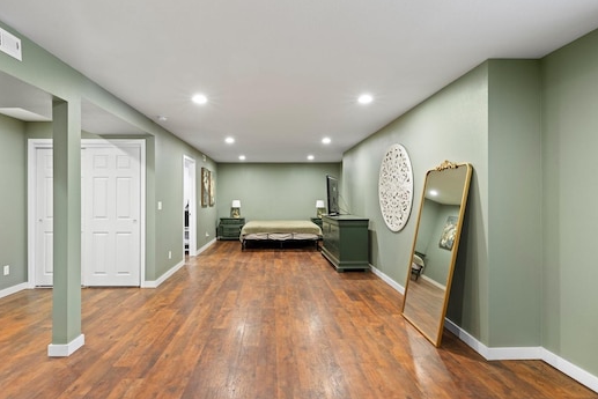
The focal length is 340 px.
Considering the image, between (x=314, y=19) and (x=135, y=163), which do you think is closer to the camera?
(x=314, y=19)

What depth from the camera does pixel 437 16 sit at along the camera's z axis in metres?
2.11

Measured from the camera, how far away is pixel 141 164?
468cm

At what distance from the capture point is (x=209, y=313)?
3.65 meters

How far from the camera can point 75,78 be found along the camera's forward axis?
9.07 feet

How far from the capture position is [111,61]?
2608mm

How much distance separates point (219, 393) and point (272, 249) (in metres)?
6.31

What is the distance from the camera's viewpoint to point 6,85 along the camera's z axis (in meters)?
2.20

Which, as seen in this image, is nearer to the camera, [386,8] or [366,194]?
[386,8]

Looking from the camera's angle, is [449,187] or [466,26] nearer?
[466,26]

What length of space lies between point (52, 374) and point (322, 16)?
3.08 meters

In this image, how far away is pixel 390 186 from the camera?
4951 millimetres

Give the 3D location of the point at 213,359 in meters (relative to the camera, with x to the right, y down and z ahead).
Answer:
(-0.68, 1.27, 2.61)

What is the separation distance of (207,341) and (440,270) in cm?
224

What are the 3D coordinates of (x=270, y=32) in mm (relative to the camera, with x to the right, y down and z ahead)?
(-197, -1100, 2220)

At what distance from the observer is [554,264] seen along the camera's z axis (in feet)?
8.85

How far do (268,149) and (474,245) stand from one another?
5294 mm

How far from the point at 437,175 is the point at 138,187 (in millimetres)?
3896

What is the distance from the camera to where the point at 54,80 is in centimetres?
248

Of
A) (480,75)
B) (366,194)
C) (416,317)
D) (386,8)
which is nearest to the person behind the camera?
(386,8)

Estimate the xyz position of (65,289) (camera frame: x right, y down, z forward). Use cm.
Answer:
(-192, 74, 261)

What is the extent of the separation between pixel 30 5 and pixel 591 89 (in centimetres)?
356

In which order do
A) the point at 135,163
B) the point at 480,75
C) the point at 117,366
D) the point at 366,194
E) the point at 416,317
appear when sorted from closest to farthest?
the point at 117,366
the point at 480,75
the point at 416,317
the point at 135,163
the point at 366,194
